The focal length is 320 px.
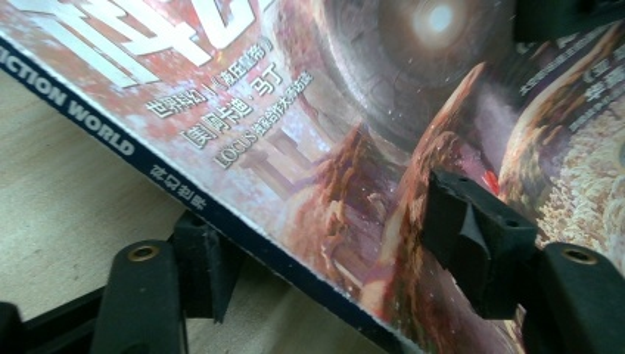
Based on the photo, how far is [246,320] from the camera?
0.310 feet

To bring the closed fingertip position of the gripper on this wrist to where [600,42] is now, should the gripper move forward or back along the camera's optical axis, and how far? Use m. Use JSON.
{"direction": "forward", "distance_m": 0.019}

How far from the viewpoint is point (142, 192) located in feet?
0.335

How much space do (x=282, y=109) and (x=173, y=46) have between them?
0.030 m

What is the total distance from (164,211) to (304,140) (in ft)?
0.169

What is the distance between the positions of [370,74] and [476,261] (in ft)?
0.228

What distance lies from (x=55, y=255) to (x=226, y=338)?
5.1 cm

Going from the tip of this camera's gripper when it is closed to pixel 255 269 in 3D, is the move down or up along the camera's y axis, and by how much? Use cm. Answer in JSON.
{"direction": "down", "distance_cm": 2.2}

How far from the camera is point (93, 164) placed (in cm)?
10.1

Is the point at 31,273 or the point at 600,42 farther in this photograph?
the point at 600,42

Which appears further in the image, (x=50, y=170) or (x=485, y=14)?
(x=485, y=14)

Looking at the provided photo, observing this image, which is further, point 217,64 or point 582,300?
point 217,64

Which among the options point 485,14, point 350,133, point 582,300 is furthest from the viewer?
point 485,14

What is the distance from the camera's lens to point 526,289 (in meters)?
0.063

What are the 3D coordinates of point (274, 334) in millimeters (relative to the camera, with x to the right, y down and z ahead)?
(-11, 47, 95)

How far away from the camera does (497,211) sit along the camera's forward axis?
0.069 m

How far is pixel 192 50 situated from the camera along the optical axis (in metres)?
0.077

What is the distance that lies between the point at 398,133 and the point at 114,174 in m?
0.094

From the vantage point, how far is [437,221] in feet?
0.276

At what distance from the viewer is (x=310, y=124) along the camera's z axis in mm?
92

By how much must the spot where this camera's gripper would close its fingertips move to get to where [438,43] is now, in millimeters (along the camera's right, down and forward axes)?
(36, -56, 1)

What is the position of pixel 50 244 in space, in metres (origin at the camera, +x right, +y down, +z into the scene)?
(-0.071, 0.018, 0.087)

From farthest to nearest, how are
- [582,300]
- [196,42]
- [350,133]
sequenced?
[350,133], [196,42], [582,300]

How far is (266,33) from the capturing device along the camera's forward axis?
93mm

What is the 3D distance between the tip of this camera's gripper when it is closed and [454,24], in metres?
0.082

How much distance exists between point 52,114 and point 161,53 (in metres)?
0.062

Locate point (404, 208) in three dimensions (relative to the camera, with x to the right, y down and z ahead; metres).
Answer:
(0.028, 0.009, 0.096)
